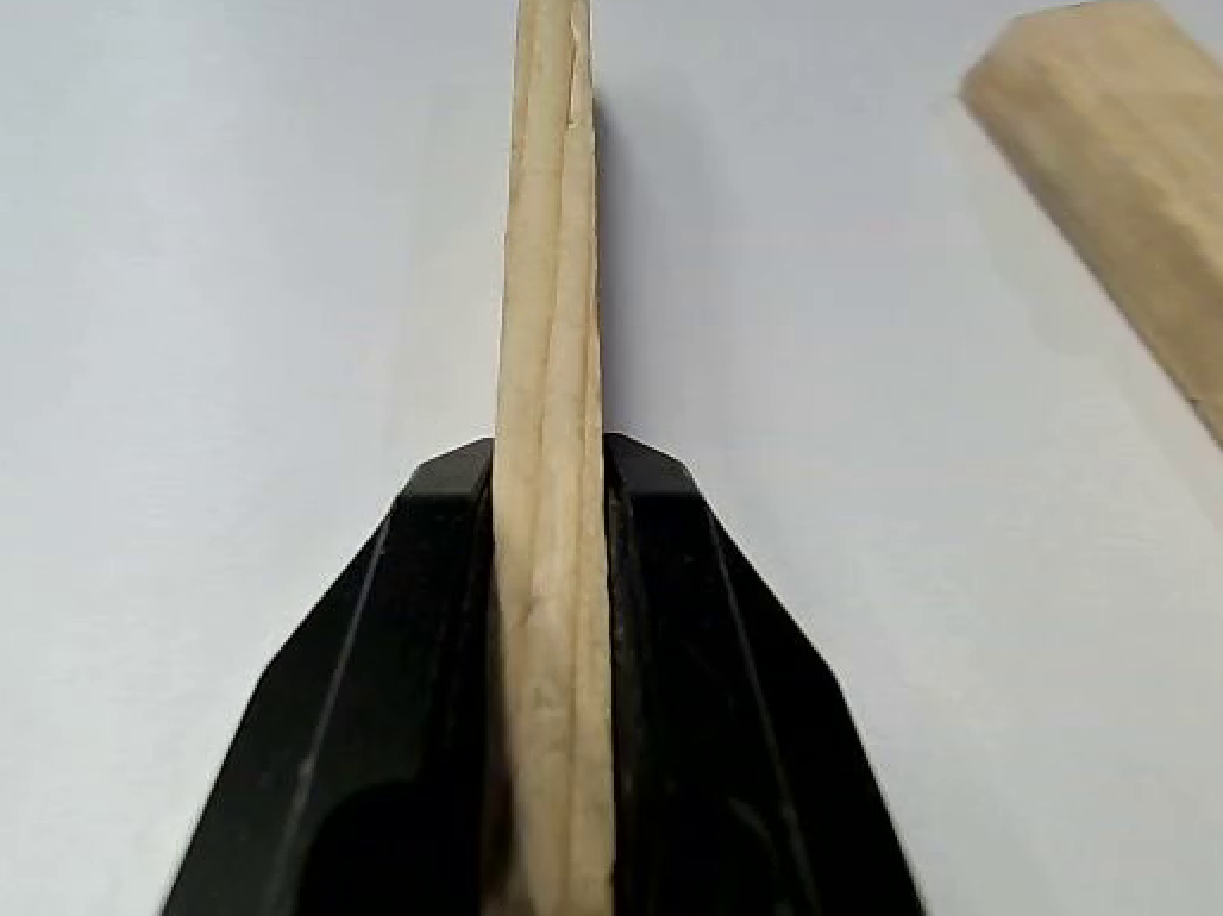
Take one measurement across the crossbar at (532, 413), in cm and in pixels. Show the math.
True size ≈ 1.2 cm
Opposite edges: (497, 415), (599, 411)
Size in pixels = √((599 − 497)² + (415 − 411)²) = 102 px
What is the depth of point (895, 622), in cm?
9.4
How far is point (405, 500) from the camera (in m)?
0.08
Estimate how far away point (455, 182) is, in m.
0.13
